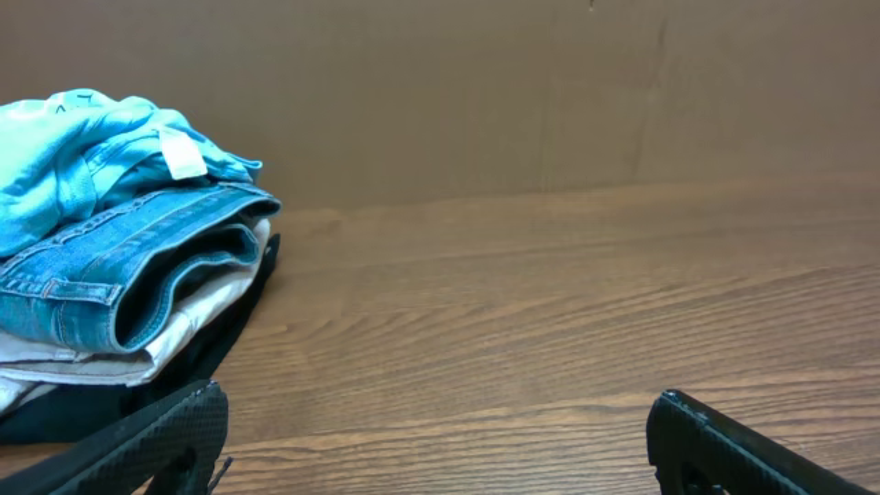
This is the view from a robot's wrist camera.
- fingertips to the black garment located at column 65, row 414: 31.3 centimeters.
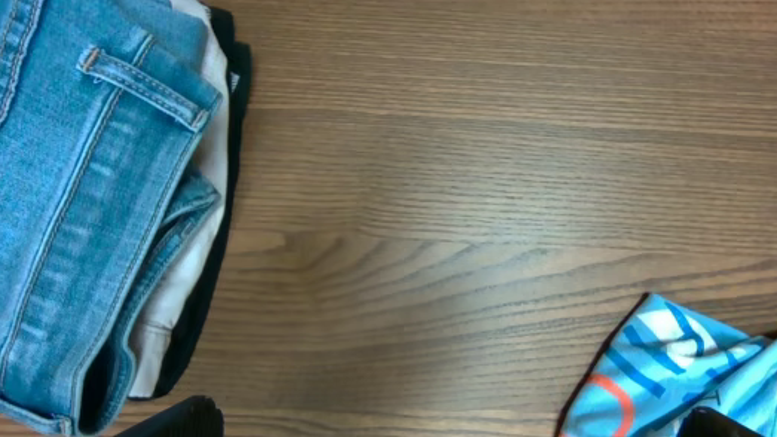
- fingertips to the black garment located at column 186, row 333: 28.0 centimeters.
